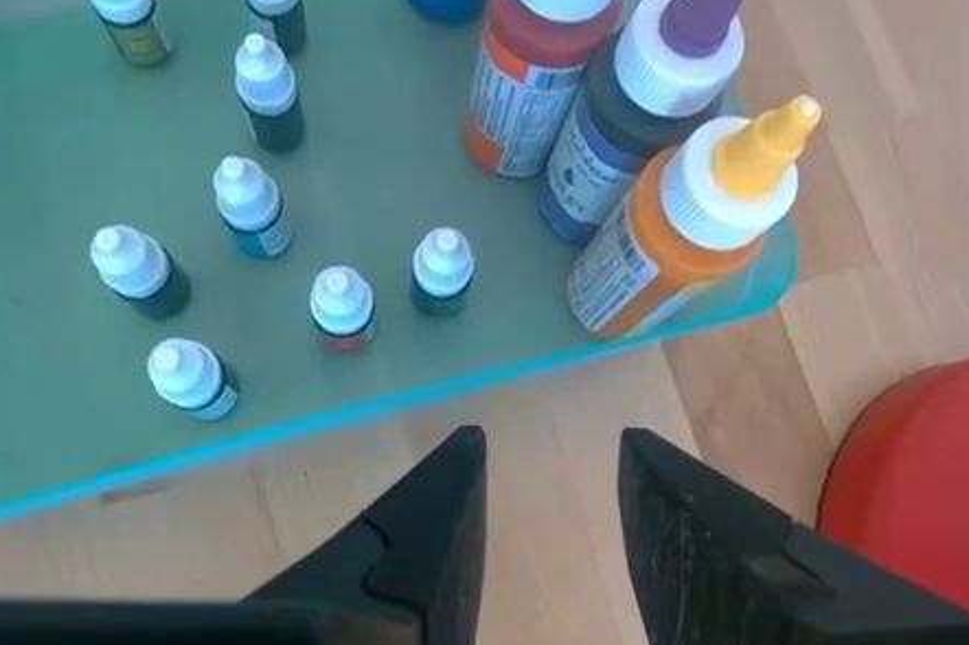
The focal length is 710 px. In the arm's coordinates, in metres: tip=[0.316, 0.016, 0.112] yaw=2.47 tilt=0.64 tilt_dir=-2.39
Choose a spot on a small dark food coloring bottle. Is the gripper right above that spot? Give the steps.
Small dark food coloring bottle: pixel (191, 380)
Spot straight below the gripper: (472, 510)
Offset right in the image ≈ -0.078 m
Offset up in the image ≈ 0.031 m
Image right, in the arm's axes = (cos(yaw), sin(yaw)) = (cos(2.47), sin(2.47)) = (-0.783, 0.622)
Image up, in the arm's axes = (-sin(yaw), cos(yaw)) = (-0.622, -0.783)
Move = offset right × image right + offset up × image up = -0.078 × (-0.783, 0.622) + 0.031 × (-0.622, -0.783) = (0.042, -0.073) m
Goal = tip + move = (0.316, 0.016) + (0.042, -0.073) = (0.358, -0.057) m
Distance to move = √(0.042² + (-0.073)²) = 0.084 m
Lined up (within 0.02 m)? 0.084 ≥ 0.02, so no
